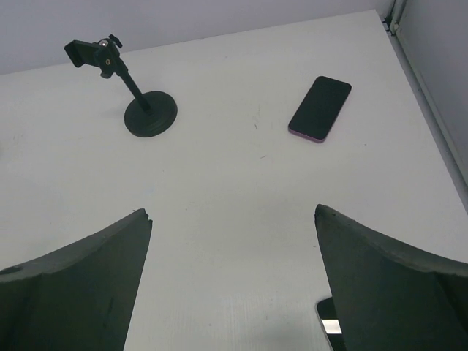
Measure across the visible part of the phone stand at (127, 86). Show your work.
True size ~ 19.3 cm
Endpoints: (91, 43), (164, 130)
Size in pixels = sqrt((164 - 91)**2 + (130 - 43)**2) = 114 px
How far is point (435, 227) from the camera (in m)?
0.400
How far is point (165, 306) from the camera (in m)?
0.411
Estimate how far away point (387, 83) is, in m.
0.527
